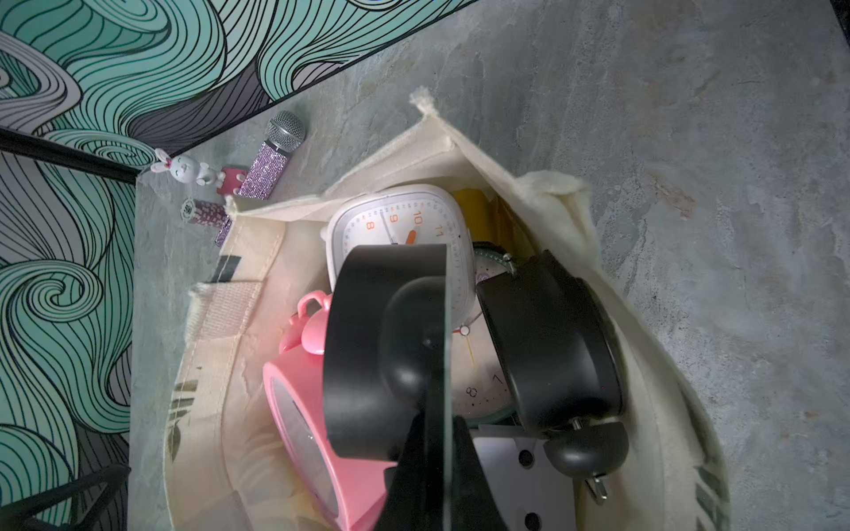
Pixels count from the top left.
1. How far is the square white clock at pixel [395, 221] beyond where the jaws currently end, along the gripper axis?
12.0 centimeters
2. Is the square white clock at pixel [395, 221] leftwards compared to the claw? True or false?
True
